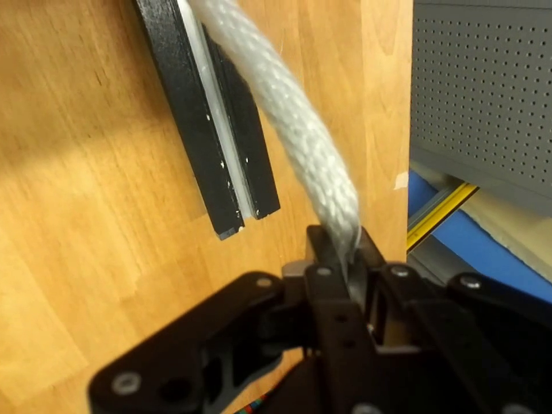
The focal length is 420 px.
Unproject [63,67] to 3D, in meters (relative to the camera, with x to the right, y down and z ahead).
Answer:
(-0.163, -0.107, 0.320)

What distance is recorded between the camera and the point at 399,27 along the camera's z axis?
47.0 cm

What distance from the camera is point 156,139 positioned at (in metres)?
0.381

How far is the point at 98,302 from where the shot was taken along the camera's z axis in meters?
0.419

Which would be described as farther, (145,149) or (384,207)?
(384,207)

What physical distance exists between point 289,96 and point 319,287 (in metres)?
0.067

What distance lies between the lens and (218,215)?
379mm

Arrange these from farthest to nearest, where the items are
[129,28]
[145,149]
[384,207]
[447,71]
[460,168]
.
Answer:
1. [460,168]
2. [447,71]
3. [384,207]
4. [145,149]
5. [129,28]

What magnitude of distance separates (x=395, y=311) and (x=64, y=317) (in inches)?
15.21

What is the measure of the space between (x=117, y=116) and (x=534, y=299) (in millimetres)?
331

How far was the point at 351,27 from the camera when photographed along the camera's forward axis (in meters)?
0.439

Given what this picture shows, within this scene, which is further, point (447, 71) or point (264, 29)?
point (447, 71)

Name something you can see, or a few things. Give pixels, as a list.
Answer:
- rope [290, 109]

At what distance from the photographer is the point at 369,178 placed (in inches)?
21.53

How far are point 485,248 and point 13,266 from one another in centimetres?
117.9

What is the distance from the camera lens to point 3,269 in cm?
35.8

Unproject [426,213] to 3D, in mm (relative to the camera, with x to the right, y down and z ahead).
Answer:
(441, 18, 1256)

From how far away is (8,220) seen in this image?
1.130ft
